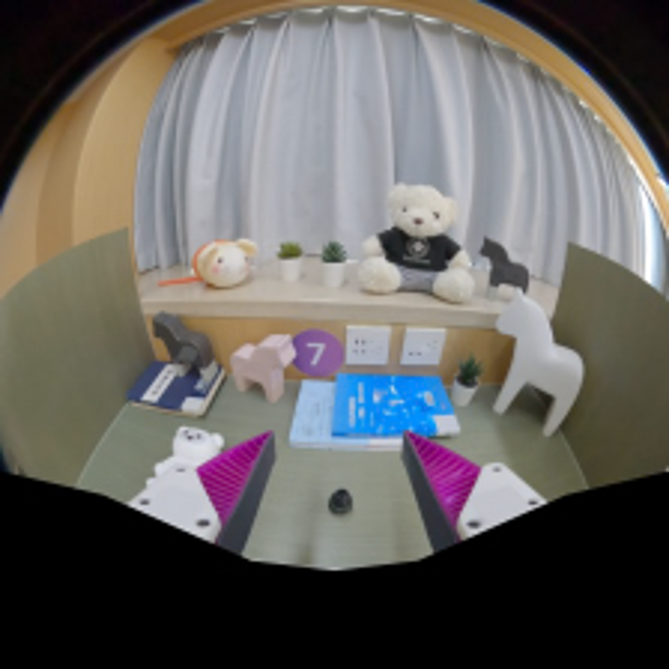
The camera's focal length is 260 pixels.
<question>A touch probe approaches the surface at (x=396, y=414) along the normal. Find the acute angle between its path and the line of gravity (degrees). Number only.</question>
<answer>1</answer>
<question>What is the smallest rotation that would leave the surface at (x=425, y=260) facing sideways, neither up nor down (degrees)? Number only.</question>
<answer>7</answer>
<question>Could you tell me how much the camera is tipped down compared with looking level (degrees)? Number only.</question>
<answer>28</answer>
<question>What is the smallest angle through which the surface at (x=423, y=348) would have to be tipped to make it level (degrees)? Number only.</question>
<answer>89</answer>
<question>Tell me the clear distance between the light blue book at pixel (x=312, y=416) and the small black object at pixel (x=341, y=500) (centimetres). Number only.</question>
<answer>12.0</answer>
